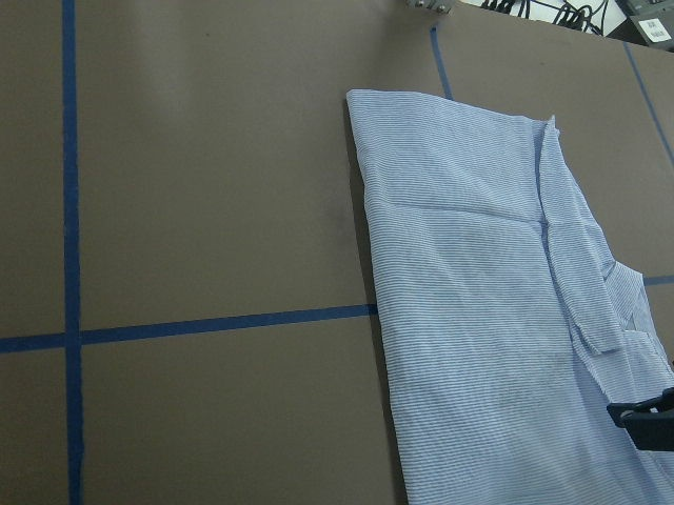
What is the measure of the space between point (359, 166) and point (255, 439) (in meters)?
0.27

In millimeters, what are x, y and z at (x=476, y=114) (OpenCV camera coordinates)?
(164, -167, 578)

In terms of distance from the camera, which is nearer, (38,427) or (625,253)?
(38,427)

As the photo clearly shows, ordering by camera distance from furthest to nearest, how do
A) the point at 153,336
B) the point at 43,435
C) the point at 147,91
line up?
the point at 147,91 → the point at 153,336 → the point at 43,435

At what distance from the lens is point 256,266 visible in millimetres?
408

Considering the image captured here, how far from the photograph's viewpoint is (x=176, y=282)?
378mm

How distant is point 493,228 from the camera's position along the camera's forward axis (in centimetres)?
52.4

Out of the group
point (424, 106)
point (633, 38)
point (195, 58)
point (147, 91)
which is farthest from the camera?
point (633, 38)

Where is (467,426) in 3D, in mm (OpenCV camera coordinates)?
(114, 151, 431)

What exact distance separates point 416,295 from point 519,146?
0.864 feet

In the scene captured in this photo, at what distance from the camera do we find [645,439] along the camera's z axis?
16.60 inches

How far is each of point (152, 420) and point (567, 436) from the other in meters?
0.38

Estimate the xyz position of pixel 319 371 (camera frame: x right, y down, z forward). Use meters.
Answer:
(-0.015, 0.095, 0.399)

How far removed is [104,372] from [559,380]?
41.5 cm

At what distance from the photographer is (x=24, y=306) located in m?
0.33

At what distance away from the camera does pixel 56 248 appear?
1.157ft

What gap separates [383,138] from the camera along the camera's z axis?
1.674 feet

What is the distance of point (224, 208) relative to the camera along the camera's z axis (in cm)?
41.5

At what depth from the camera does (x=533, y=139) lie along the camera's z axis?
609 mm

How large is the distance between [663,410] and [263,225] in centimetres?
38.9

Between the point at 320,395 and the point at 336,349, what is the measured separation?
4.0 cm

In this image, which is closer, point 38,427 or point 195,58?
point 38,427

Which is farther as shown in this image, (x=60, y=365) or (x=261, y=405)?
(x=261, y=405)
